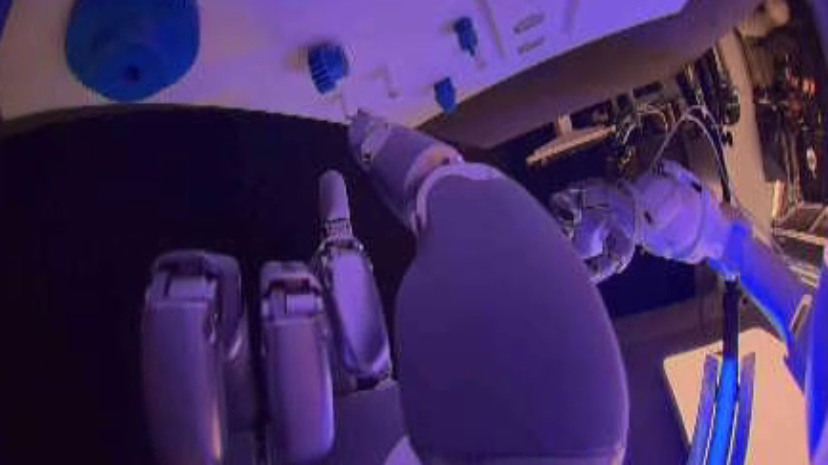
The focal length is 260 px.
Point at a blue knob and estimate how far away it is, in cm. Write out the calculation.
Position in the image: (327, 66)
Edge pixels: (328, 43), (328, 92)
Span in pixels = 92 - 43 = 49 px
True span ≈ 2.6 cm
Distance = focal length × true span / span in pixels = 260 × 2.6 / 49 = 13.8 cm
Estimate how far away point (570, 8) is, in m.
0.145
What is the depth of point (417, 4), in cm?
13.4
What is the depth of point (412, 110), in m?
0.290
